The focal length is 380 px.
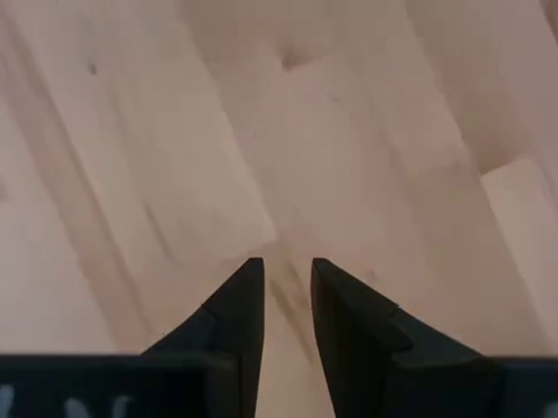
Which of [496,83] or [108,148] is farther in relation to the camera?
[496,83]

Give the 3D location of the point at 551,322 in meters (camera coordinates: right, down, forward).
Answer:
(0.184, 0.077, 0.263)

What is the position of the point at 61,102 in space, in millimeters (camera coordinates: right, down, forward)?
(-131, -64, 219)

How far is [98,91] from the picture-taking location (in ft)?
0.73

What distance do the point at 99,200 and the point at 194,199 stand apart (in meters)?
0.06

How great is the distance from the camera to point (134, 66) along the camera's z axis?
22.7cm

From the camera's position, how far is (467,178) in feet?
0.85

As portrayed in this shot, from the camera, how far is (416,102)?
25.4 centimetres

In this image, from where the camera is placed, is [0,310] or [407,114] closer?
[0,310]

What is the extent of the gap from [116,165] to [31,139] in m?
0.05

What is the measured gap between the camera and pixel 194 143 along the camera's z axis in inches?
9.09

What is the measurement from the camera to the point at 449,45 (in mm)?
259

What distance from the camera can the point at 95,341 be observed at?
21.8 centimetres

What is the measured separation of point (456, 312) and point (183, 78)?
23.2 centimetres

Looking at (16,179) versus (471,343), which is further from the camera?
(471,343)

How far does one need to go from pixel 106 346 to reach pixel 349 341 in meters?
0.19

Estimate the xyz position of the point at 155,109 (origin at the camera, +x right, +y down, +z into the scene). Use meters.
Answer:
(-0.076, -0.061, 0.228)

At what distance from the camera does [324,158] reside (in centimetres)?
24.3

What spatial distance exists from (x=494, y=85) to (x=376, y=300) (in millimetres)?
246

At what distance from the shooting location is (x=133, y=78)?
22.6 centimetres
